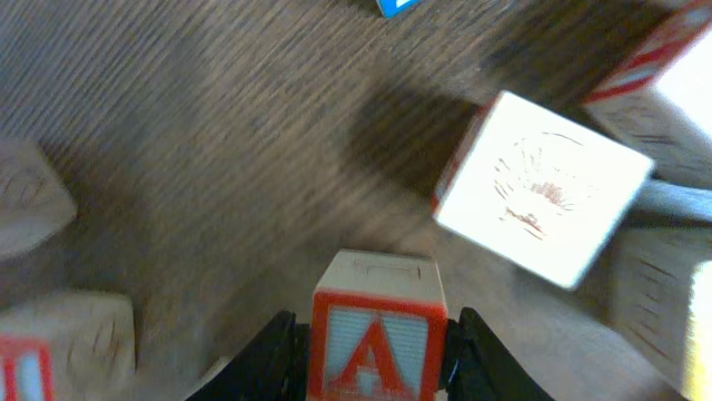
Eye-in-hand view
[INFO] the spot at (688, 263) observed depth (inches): 2.8
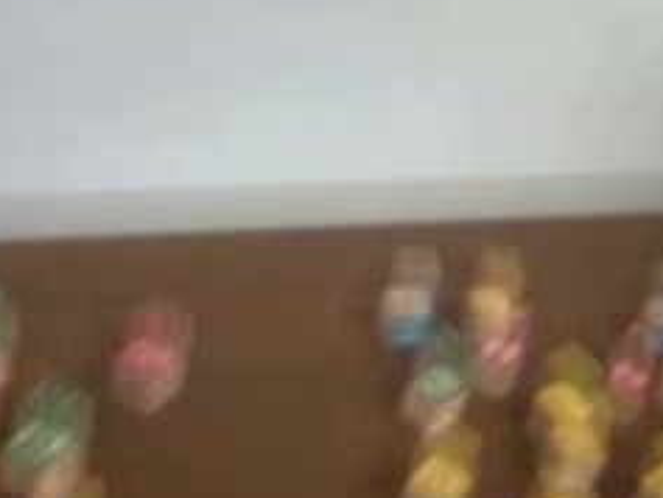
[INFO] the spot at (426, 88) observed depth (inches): 29.0
